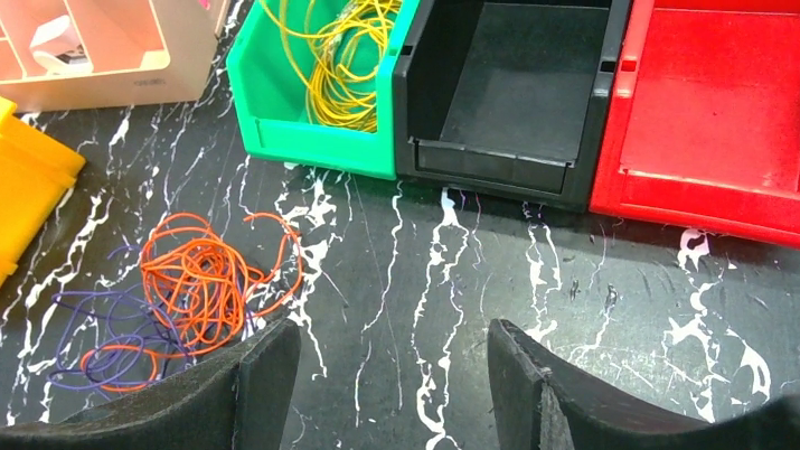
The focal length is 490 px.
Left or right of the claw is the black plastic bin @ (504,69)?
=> Right
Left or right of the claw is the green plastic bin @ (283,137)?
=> Left
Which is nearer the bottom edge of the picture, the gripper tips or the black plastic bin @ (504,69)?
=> The gripper tips
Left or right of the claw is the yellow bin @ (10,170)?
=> Left
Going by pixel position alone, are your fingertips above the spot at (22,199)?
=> No
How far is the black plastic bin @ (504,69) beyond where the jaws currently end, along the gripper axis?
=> 255mm
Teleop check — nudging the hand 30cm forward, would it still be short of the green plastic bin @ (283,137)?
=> No
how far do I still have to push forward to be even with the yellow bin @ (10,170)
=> 235mm
